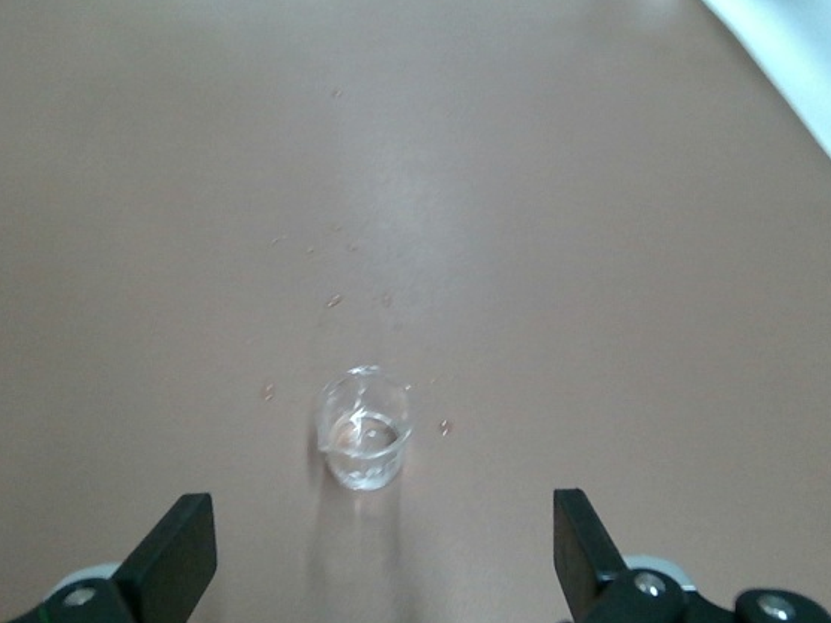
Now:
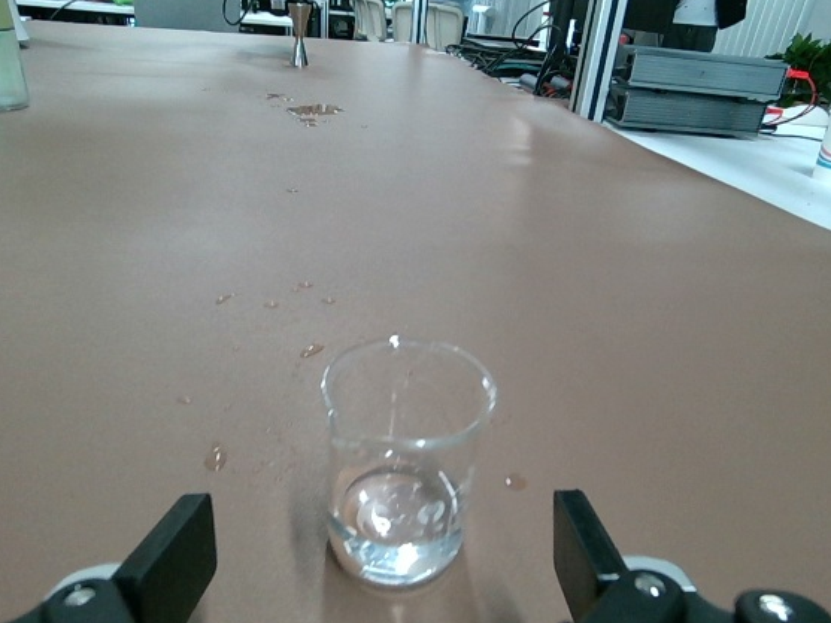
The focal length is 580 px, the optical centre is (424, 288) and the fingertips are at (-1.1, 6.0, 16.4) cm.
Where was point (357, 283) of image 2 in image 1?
[381, 228]
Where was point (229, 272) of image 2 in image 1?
[276, 208]
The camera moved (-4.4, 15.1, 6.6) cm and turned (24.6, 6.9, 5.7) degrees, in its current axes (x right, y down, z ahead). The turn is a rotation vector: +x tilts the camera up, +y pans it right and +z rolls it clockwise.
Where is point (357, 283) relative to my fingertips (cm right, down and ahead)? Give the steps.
Match in image 1: (381, 228)
Lens distortion: small
With the camera's turn undone = (381, 228) rotated by (-24.6, -6.9, -5.7) degrees = (312, 494)
Disparity in y = 494 - 283 = 211 px
Pixels from centre = 494 - 288 = 206 px
Depth = (focal length * move down - pixels from centre * move ahead) / disparity = (580 * 15.1 - 206 * 6.6) / 211 = (8758 - 1359.6) / 211 = 7398.4 / 211 = 35.1 cm
Right of the camera = (x - centre x) * depth / focal length = (357 - 424) * 35.1 / 580 = -4.1 cm
Down from the camera = (y - centre y) * depth / focal length = (283 - 288) * 35.1 / 580 = -0.3 cm
From the fingertips = (right, down, depth) - fingertips = (-4.1, -0.3, 35.1) - (-1.1, 6.0, 16.4) = (-3.0, -6.3, 18.7) cm
Would closing now pinch that exact spot? no
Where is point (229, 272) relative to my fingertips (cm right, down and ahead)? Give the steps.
Match in image 1: (276, 208)
Lens distortion: small
With the camera's turn undone = (276, 208) rotated by (-24.6, -6.9, -5.7) degrees = (195, 485)
Disparity in y = 485 - 272 = 213 px
Pixels from centre = 485 - 288 = 197 px
Depth = (focal length * move down - pixels from centre * move ahead) / disparity = (580 * 15.1 - 197 * 6.6) / 213 = (8758 - 1300.2) / 213 = 7457.8 / 213 = 35.0 cm
Right of the camera = (x - centre x) * depth / focal length = (229 - 424) * 35.0 / 580 = -11.8 cm
Down from the camera = (y - centre y) * depth / focal length = (272 - 288) * 35.0 / 580 = -1.0 cm
From the fingertips = (right, down, depth) - fingertips = (-11.8, -1.0, 35.0) - (-1.1, 6.0, 16.4) = (-10.7, -7.0, 18.6) cm
Would closing now pinch that exact spot? no
